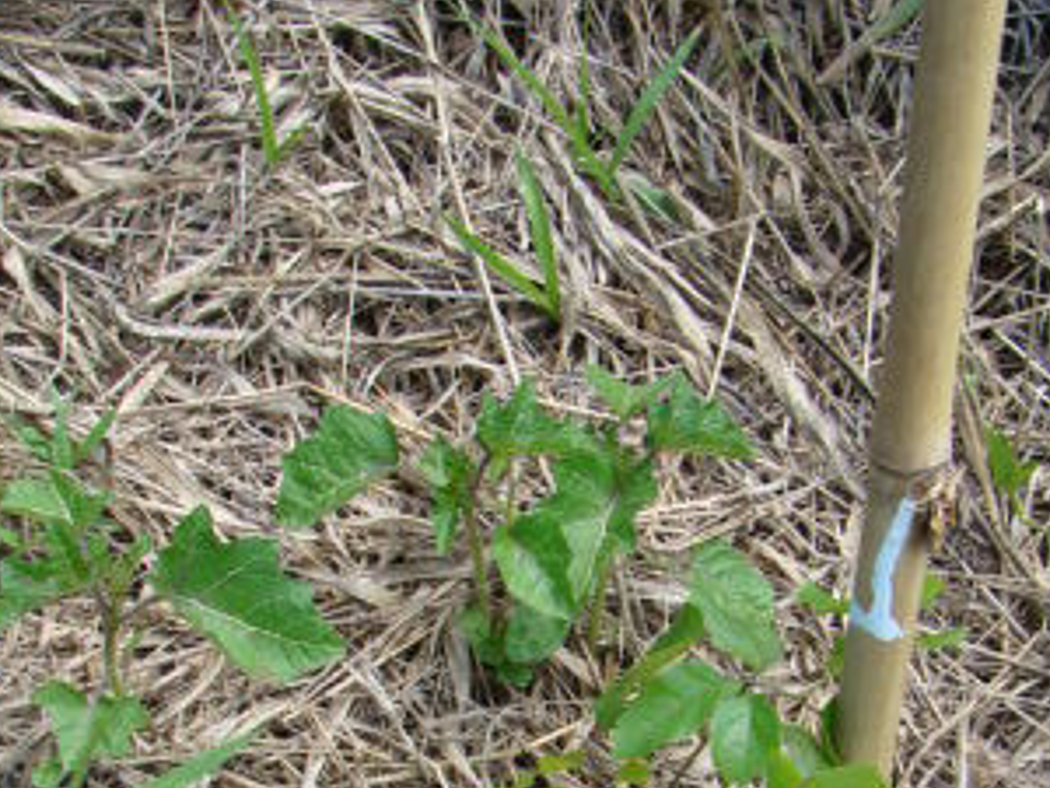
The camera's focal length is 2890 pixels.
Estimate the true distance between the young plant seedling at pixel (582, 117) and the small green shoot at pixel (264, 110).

It's about 11.9 cm.

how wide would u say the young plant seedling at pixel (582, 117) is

6.6 cm wide.

